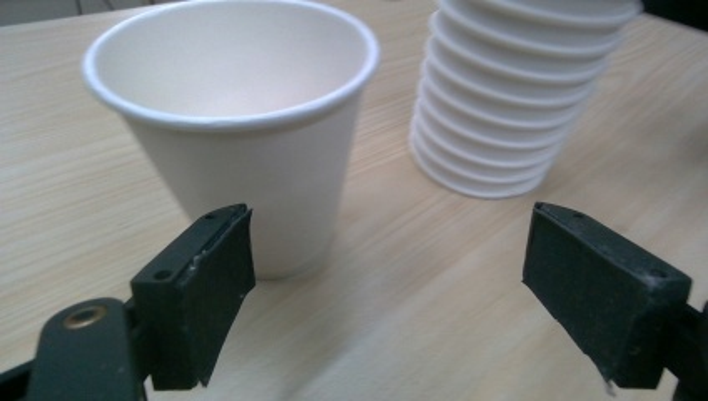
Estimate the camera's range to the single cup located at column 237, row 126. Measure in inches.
About 3.7 inches.
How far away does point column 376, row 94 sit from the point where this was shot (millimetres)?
About 279 millimetres.
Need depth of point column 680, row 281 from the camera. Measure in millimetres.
About 53 millimetres.
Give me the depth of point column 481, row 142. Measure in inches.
About 7.2 inches.
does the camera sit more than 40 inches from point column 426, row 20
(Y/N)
N.
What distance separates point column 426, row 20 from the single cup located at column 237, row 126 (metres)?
About 0.362 metres.
